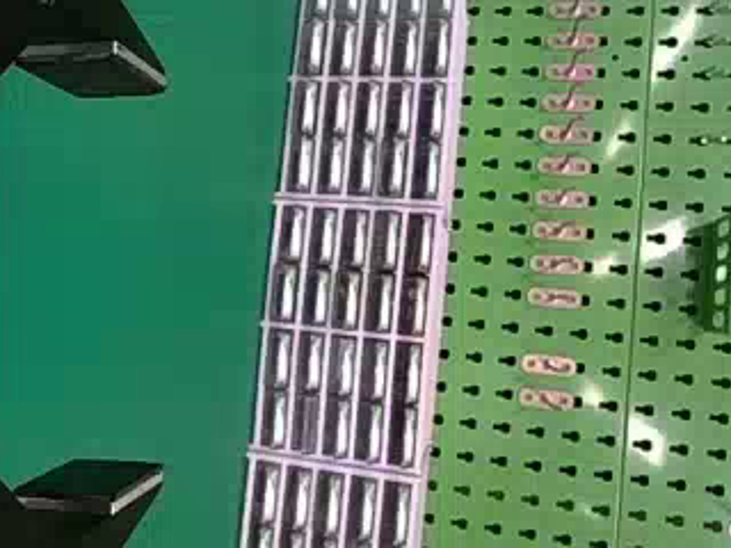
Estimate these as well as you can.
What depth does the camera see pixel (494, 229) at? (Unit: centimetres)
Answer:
approx. 73.9 cm
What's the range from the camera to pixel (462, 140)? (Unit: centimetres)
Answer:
approx. 76.4 cm
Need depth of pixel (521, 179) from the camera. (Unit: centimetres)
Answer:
approx. 73.6 cm
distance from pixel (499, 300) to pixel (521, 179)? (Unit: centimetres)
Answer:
approx. 18.8 cm
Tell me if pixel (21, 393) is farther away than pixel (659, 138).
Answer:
no
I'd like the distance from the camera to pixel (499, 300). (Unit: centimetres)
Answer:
approx. 72.9 cm
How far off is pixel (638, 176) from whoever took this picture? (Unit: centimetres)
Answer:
approx. 69.5 cm
